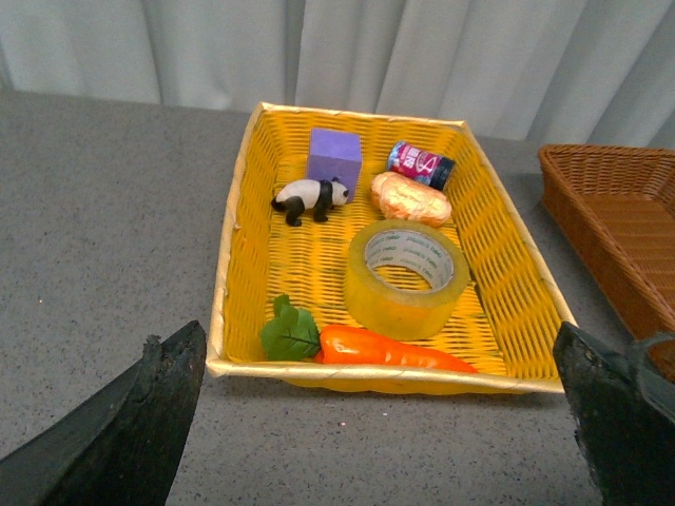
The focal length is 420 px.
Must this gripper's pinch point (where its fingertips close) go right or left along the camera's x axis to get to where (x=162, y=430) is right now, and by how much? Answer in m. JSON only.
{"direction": "left", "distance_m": 0.043}

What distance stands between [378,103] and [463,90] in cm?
13.5

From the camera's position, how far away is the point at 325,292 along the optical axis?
41.3 cm

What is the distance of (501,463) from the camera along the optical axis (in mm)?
324

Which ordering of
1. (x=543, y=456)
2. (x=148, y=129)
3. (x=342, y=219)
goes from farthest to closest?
1. (x=148, y=129)
2. (x=342, y=219)
3. (x=543, y=456)

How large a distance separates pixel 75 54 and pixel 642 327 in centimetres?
76.6

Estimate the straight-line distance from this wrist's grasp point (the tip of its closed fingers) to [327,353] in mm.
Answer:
231

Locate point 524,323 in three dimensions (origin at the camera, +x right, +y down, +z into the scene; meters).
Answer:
(0.171, 0.058, 0.381)

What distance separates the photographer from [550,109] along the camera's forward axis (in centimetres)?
69.4

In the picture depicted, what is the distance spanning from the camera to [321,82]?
61.3cm

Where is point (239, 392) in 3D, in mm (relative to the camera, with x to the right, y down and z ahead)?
(-77, 106, 334)

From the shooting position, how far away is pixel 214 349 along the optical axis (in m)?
0.276

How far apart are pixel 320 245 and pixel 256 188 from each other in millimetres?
94

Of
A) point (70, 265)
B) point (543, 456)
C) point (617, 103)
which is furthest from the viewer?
point (617, 103)

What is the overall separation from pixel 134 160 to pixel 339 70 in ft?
1.009

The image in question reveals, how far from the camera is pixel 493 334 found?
40.6 centimetres

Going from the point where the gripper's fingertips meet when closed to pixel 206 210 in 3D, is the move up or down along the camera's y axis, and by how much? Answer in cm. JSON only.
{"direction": "up", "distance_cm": 7.4}

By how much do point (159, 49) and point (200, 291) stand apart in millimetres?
399

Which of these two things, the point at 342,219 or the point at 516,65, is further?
the point at 516,65

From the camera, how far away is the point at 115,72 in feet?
1.961

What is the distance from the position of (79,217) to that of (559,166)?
61.0 centimetres

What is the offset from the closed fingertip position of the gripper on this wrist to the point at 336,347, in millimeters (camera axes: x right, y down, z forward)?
(-10, 50, 224)

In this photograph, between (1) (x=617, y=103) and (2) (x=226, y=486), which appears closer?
(2) (x=226, y=486)

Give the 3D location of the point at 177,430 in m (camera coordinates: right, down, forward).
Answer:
(-0.032, 0.035, 0.085)

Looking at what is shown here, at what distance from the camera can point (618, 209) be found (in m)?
0.596

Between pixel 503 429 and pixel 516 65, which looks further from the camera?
pixel 516 65

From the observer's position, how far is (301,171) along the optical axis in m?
0.550
